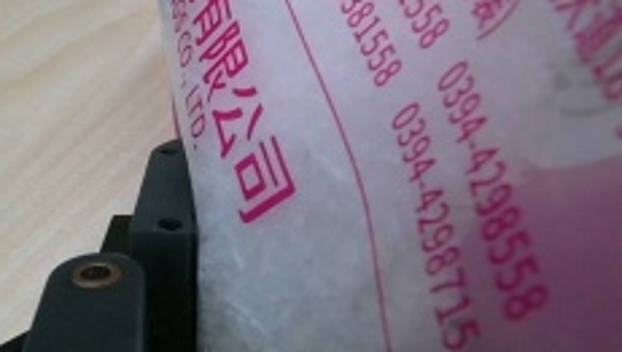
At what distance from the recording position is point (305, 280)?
6.8 centimetres

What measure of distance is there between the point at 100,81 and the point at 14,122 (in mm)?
25

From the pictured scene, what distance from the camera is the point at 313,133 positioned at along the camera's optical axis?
0.069 m

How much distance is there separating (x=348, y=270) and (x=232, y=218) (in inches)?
0.78

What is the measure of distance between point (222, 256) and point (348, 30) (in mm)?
33

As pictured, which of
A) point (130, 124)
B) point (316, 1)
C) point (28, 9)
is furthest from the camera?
point (28, 9)

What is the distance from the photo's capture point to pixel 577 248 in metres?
0.050

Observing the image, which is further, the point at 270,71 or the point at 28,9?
the point at 28,9

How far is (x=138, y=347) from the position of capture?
0.208ft

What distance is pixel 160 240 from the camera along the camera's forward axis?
0.081 m

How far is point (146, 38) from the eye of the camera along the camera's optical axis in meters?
0.153

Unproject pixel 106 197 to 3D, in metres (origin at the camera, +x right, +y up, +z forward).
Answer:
(-0.047, -0.005, 0.130)

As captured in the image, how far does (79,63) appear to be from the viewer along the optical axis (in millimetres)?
151

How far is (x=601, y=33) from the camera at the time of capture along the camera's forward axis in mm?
51

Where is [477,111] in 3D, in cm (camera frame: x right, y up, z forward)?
(1.5, 0.6, 5.7)

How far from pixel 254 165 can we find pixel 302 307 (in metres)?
0.019

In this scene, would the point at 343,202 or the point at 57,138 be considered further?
the point at 57,138

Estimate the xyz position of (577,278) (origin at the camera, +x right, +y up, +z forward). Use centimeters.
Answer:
(2.1, -0.8, 5.0)

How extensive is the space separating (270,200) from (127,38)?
0.100m

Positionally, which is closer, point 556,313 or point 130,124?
point 556,313

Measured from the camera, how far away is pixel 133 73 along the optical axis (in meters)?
0.147

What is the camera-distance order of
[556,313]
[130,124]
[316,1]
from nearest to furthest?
[556,313], [316,1], [130,124]

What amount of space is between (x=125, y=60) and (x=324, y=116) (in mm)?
98
